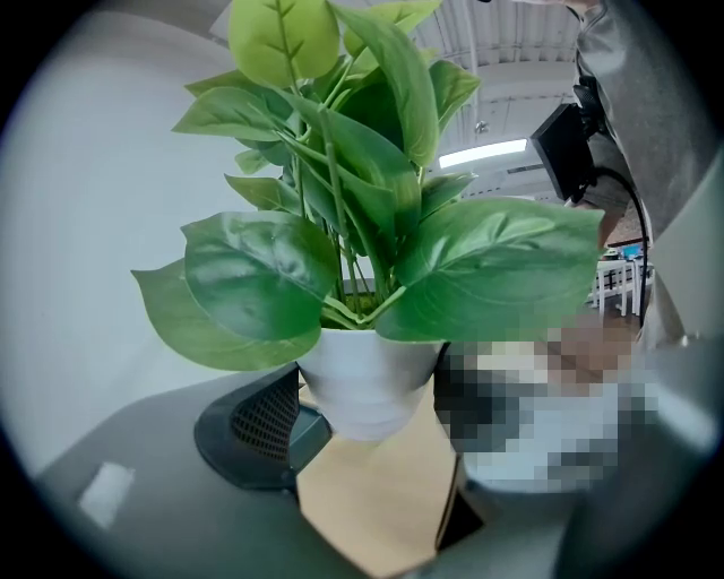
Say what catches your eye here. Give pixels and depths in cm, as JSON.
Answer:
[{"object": "pot", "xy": [368, 385], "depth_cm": 7.3}]

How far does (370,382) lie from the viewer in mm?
72
